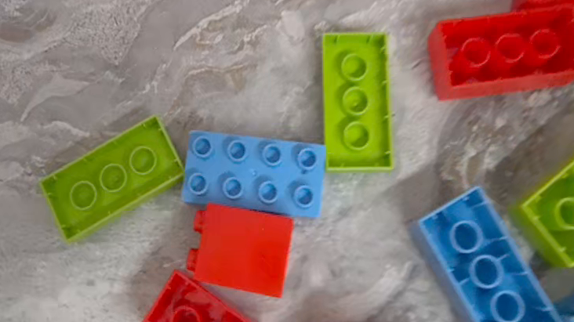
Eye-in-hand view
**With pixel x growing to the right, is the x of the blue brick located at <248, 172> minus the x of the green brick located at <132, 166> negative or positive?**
Positive

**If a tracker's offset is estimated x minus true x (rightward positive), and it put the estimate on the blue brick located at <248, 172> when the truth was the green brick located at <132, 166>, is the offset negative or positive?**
Positive

